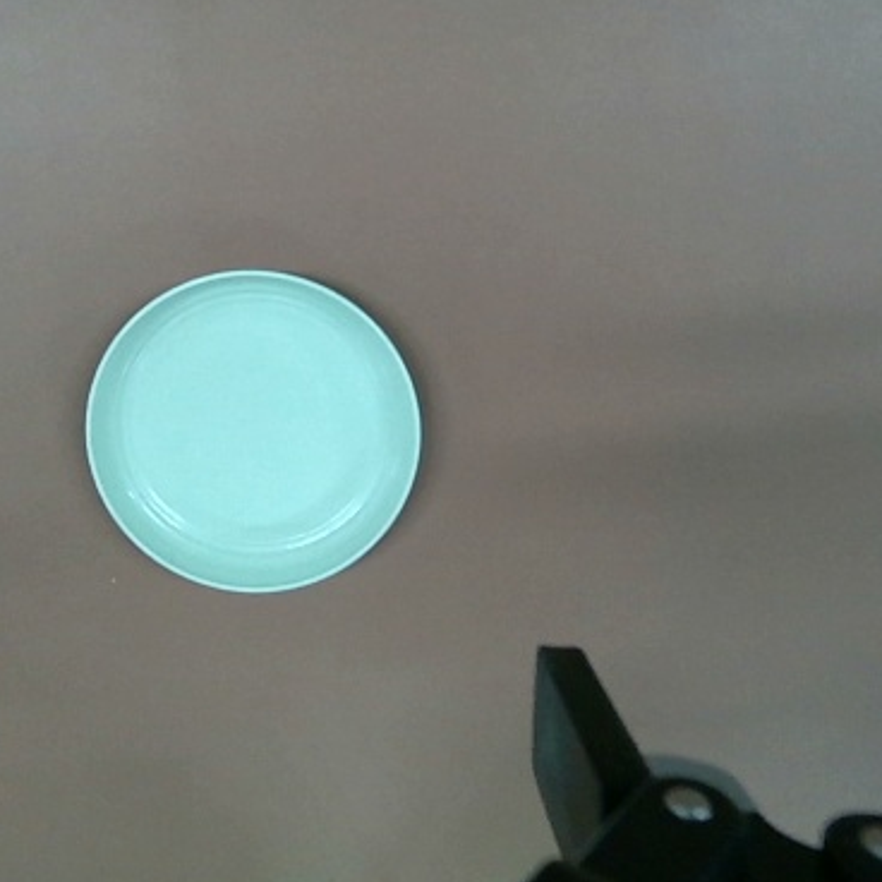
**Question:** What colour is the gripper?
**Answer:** Mostly black

**Question:** Going 60 centimetres along the direction the fingers point: short of the green plate at pixel [252, 432] still?
**Answer:** Nope.

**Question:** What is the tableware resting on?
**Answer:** A plain brownish-grey surface

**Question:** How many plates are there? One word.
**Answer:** One

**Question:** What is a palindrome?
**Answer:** A palindrome is a word or phrase that reads the same forwards and backwards.

**Question:** Which way should I jog the tool to line it up with the green plate at pixel [252, 432], left or right?
**Answer:** Left.

